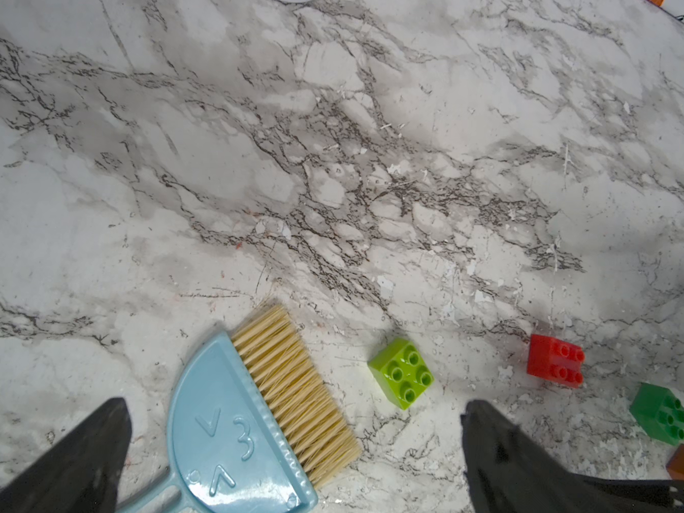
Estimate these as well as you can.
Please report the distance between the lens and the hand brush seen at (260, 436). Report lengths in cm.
22.1 centimetres, roughly.
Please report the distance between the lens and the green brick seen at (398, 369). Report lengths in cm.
23.5 centimetres, roughly.
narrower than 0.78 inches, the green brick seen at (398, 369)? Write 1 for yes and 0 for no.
0
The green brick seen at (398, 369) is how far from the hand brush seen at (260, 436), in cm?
Around 10.1 centimetres.
